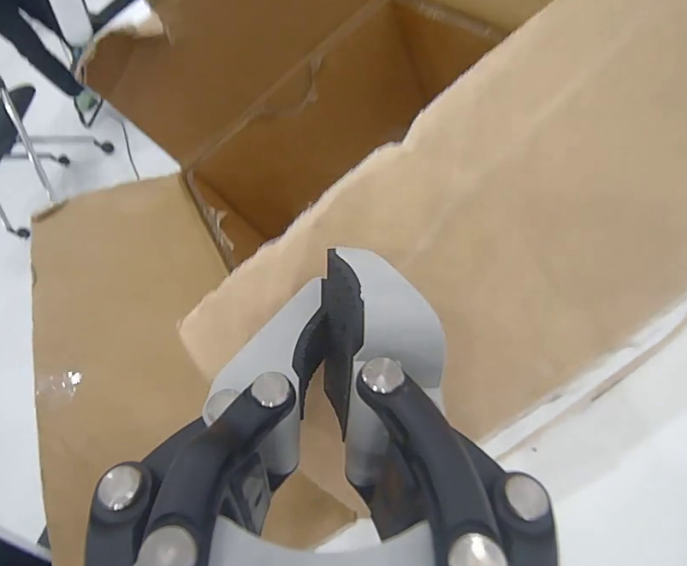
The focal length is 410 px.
**Question:** camera distance: pixel (x=241, y=397) less than pixel (x=336, y=170)?
**Answer:** yes

**Question:** Give me the depth of pixel (x=58, y=520). (in metres) Number only.
**Answer:** 0.169

**Question:** Quick one: depth of pixel (x=71, y=20) in metres? Number only.
**Answer:** 1.733

**Question:** What is the depth value of pixel (x=77, y=386) in metres? Number only.
**Answer:** 0.209

**Question:** Tell me the distance from the camera to pixel (x=365, y=316). (in metres) Number only.
**Answer:** 0.097

**Question:** what depth is pixel (x=502, y=182) at
(in metres) Number only.
**Answer:** 0.141

